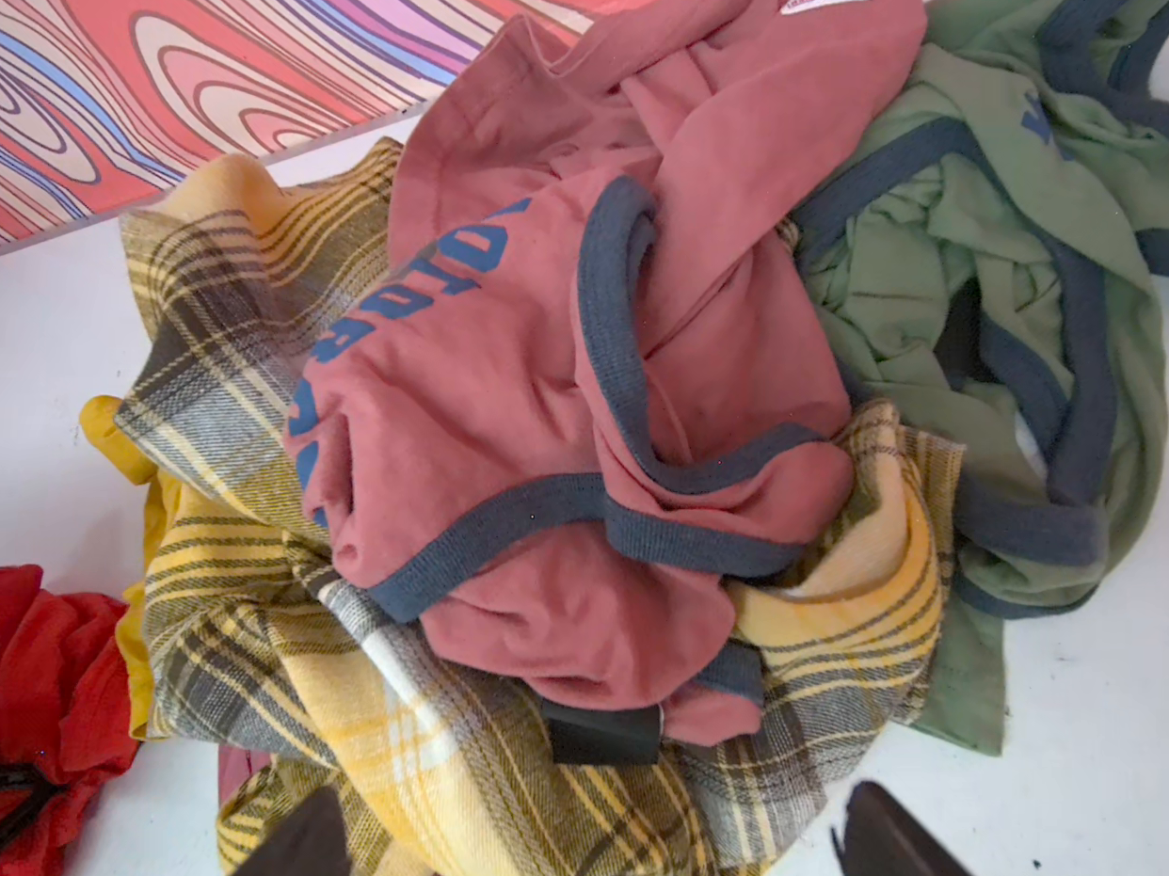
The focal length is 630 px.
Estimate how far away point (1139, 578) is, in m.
0.223
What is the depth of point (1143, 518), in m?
0.219
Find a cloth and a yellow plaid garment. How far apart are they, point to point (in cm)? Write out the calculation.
Cloth: pixel (567, 415), depth ≈ 21.8 cm
Yellow plaid garment: pixel (567, 842), depth ≈ 19.9 cm
Offset in the image plane ≈ 12.7 cm
Depth offset = 21.8 - 19.9 = 1.9 cm
Distance = sqrt(offset in the image plane^2 + depth offset^2) = sqrt(12.7^2 + 1.9^2) = 12.8 cm
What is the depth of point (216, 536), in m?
0.238
